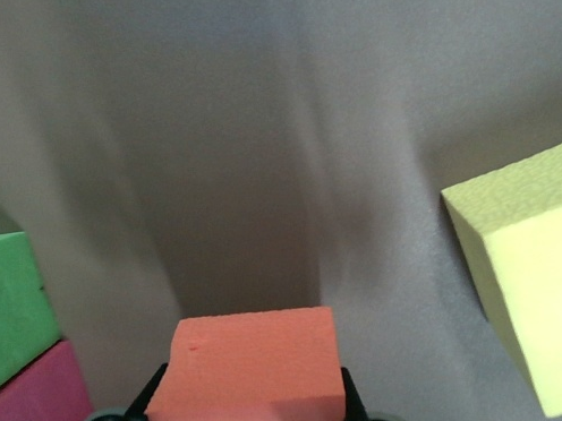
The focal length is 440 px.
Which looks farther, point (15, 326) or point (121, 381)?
point (121, 381)

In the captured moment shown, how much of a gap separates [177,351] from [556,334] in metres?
0.116

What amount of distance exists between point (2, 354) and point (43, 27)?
13.9 centimetres

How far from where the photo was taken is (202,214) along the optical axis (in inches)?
7.56

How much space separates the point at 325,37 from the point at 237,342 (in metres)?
0.116

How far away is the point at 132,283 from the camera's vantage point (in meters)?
0.206

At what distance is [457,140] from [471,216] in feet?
0.151

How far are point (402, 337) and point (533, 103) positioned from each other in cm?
10.7

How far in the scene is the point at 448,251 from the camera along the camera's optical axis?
0.585ft

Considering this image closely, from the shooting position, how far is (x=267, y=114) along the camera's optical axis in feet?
0.581

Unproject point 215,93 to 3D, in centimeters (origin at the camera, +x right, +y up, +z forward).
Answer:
(-2.6, 4.7, 17.8)

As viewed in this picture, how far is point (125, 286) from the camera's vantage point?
0.207 m

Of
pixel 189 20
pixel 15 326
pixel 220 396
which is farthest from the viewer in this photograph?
pixel 15 326

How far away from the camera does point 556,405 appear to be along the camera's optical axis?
12.4 centimetres

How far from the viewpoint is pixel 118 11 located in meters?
0.177

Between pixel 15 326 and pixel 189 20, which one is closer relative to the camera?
pixel 189 20

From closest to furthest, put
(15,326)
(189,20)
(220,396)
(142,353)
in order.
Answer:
1. (220,396)
2. (189,20)
3. (15,326)
4. (142,353)

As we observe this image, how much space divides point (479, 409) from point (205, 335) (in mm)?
131

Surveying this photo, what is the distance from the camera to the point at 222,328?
0.162 meters

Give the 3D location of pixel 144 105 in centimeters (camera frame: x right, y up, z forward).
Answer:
(-5.6, 4.3, 18.4)

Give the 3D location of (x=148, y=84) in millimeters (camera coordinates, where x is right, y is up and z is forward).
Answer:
(-54, 51, 182)

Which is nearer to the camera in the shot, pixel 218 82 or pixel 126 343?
pixel 218 82

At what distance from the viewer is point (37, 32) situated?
0.184m
